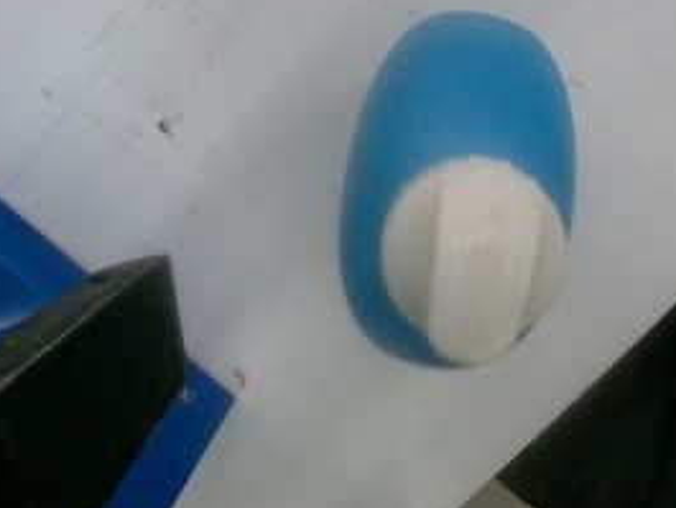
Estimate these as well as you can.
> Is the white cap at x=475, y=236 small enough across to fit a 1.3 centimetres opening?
no
